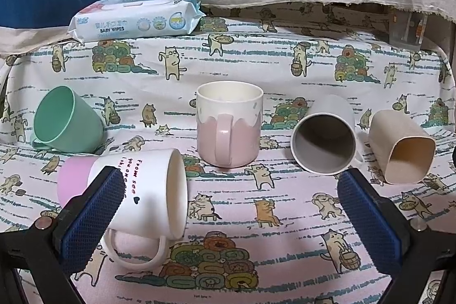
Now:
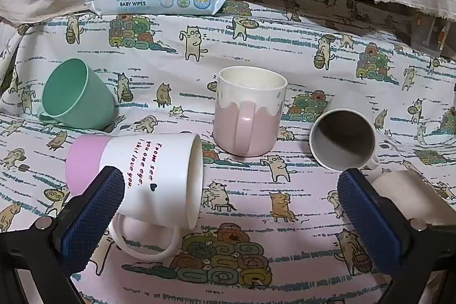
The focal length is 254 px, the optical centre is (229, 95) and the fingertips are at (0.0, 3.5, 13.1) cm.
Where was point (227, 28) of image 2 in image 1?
[203, 46]
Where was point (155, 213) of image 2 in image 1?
[142, 224]
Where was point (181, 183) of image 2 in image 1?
[162, 194]
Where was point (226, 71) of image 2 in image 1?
[204, 88]
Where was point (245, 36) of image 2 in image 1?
[221, 51]
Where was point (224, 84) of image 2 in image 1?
[202, 100]
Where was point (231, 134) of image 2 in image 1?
[213, 147]
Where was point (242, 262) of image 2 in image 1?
[228, 267]
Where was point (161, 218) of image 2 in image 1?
[147, 229]
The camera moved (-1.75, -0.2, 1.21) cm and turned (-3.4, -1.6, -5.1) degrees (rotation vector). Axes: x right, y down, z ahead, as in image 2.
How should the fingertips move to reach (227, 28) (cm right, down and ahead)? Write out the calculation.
Match in image 1: (203, 46)
Lens distortion: small
Without the rotation = (203, 46) rotated by (3.4, 1.6, 5.1) degrees = (215, 28)
Shift in x = 215 − 227 = -12 px
Pixels from centre = 215 − 229 = -14 px
Depth = (focal length × move right − pixels from centre × move ahead) / shift = (254 × (-1.75) − (-14) × 1.21) / (-12) = (-444.5 − (-16.94)) / (-12) = -427.56 / (-12) = 35.6 cm
Right of the camera ≈ -0.3 cm
Down from the camera ≈ -9.6 cm
From the fingertips = (right, down, depth) − fingertips = (-0.3, -9.6, 35.6) − (0.0, 3.5, 13.1) = (-0.3, -13.1, 22.5) cm
Would closing now pinch that exact spot? no
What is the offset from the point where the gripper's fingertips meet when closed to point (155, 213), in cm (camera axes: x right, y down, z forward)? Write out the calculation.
Match in image 1: (142, 224)
Lens distortion: too large to triangulate
Depth ≈ 16.2 cm
Right of the camera ≈ -5.3 cm
Down from the camera ≈ 8.4 cm
From the fingertips = (right, down, depth) − fingertips = (-5.3, 8.4, 16.2) − (0.0, 3.5, 13.1) = (-5.3, 4.9, 3.1) cm
Would closing now pinch that exact spot? no
